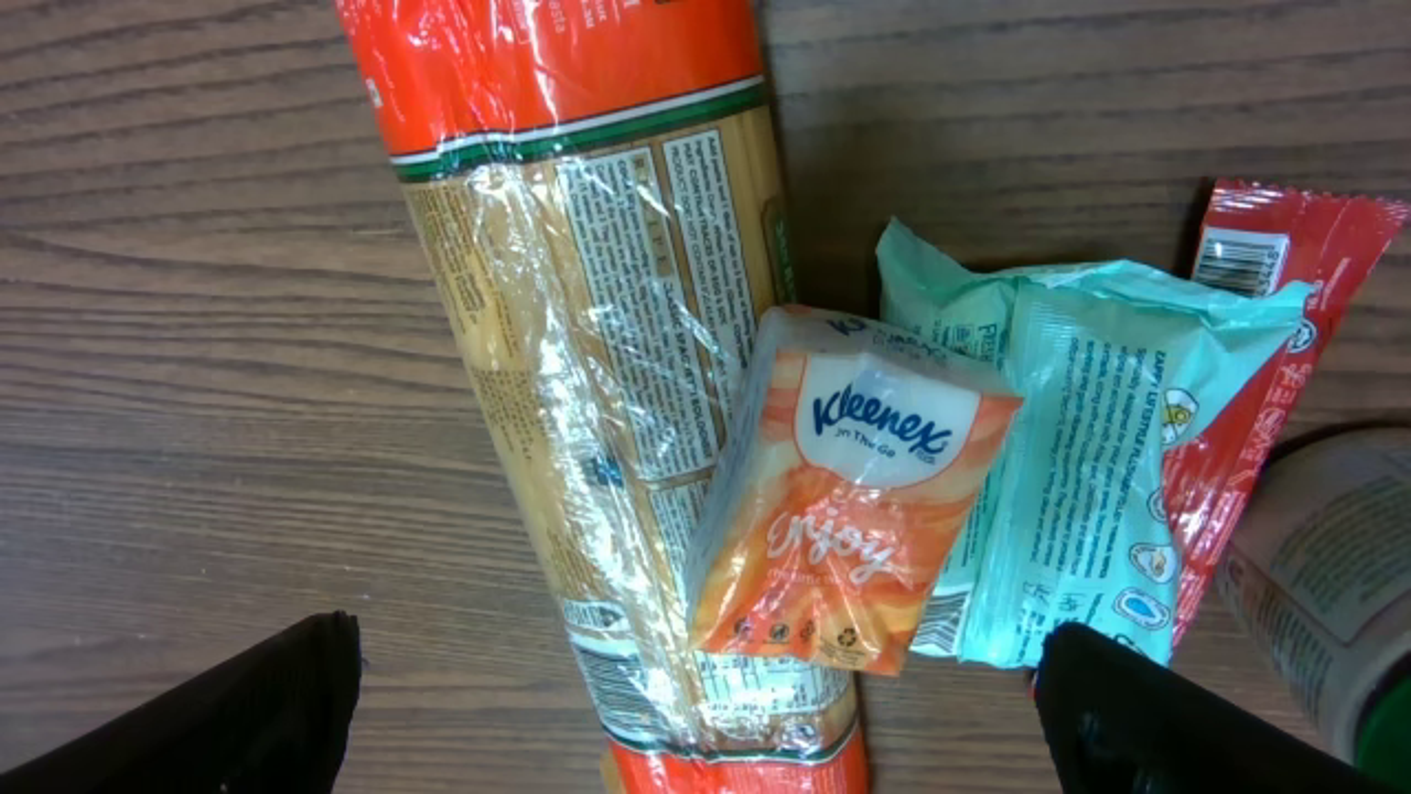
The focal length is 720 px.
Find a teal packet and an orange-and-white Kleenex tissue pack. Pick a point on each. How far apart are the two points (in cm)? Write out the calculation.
Teal packet: at (1125, 345), depth ≈ 14.0 cm
Orange-and-white Kleenex tissue pack: at (874, 415), depth ≈ 13.5 cm
Gap across the image ≈ 5.3 cm
Depth gap = 14.0 - 13.5 = 0.5 cm
Straight-line distance = √(gap across the image² + depth gap²) = √(5.3² + 0.5²) = 5.3 cm
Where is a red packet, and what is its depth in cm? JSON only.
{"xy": [1286, 234], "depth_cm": 14.8}
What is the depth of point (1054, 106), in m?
0.151
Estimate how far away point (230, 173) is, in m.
0.186
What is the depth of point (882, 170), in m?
0.162
